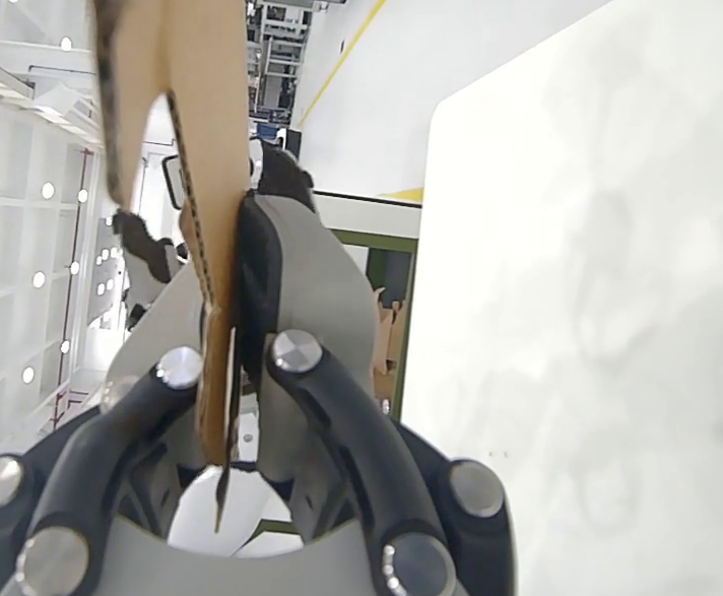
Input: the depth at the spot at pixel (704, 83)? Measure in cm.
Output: 27.7
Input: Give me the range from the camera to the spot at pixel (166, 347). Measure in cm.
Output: 8.9
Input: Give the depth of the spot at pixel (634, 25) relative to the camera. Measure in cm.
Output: 32.1
